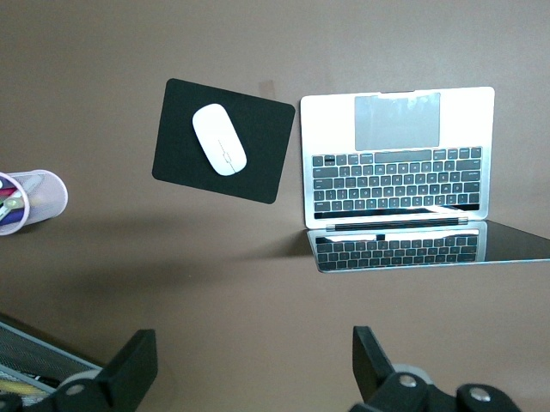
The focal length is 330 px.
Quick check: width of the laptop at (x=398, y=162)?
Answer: Just about 301 millimeters.
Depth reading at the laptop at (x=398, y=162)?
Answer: I'd estimate 533 millimeters.
